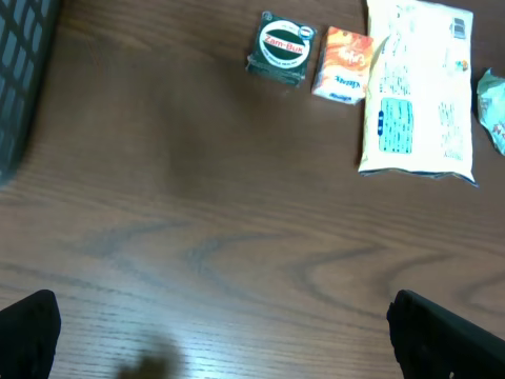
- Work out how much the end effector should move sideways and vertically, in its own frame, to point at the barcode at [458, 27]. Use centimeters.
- 26.4 cm right / 6.9 cm up
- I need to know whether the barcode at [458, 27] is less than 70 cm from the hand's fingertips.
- Yes
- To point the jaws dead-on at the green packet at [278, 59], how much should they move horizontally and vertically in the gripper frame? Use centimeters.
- 6.0 cm right / 3.8 cm up
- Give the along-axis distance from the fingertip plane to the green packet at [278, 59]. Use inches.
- 12.4 in
